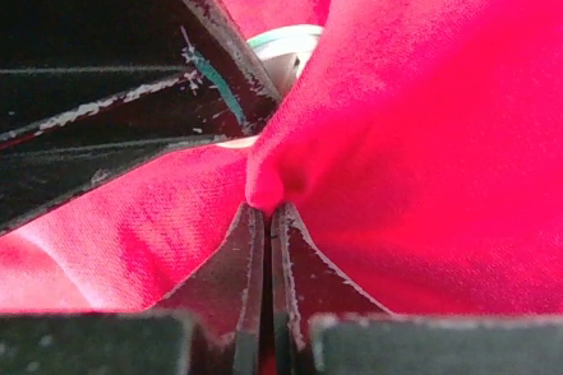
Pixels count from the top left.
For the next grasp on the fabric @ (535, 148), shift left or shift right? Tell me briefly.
Hmm, right.
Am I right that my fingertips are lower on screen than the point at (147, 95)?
Yes.
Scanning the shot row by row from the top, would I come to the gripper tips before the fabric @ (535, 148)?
No.
